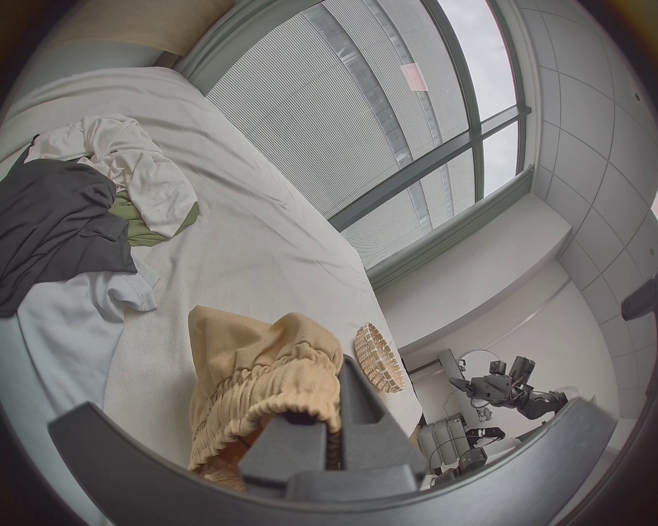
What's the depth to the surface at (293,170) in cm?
116 cm
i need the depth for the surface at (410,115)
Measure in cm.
101 cm
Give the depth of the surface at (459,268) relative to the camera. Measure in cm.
173 cm
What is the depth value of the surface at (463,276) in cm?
167 cm
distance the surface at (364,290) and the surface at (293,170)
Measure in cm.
97 cm
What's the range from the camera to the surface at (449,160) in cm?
118 cm
